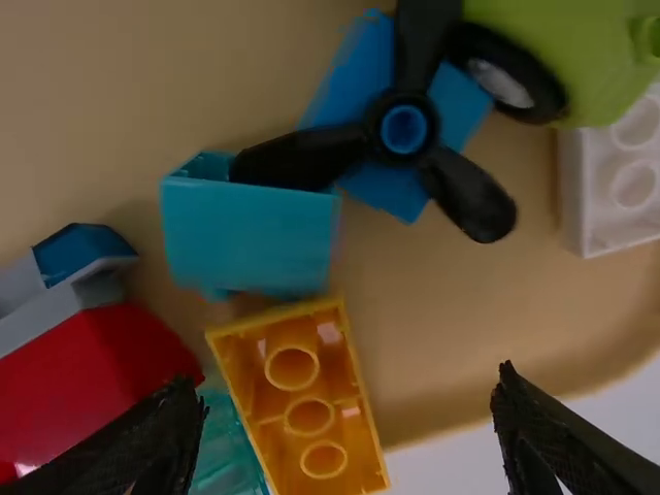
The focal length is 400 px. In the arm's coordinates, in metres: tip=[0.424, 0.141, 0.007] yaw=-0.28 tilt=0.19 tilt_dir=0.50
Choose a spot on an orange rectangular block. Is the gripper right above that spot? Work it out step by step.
Orange rectangular block: at (309, 416)
Going straight down, the gripper lands at: (335, 370)
Error right in the picture: about -0.008 m
Error up in the picture: about -0.013 m
Picture right, in the arm's axes = (cos(yaw), sin(yaw)) = (cos(-0.28), sin(-0.28)) = (0.961, -0.276)
Picture up, in the arm's axes = (-sin(yaw), cos(yaw)) = (0.276, 0.961)
Move = error right * picture right + error up * picture up = -0.008 * (0.961, -0.276) + (-0.013) * (0.276, 0.961) = (-0.011, -0.010) m
Target = tip + move = (0.424, 0.141) + (-0.011, -0.010) = (0.413, 0.131) m
Distance to move = sqrt((-0.011)^2 + (-0.010)^2) = 0.015 m
Lined up (within 0.02 m)? 0.015 < 0.02, so yes
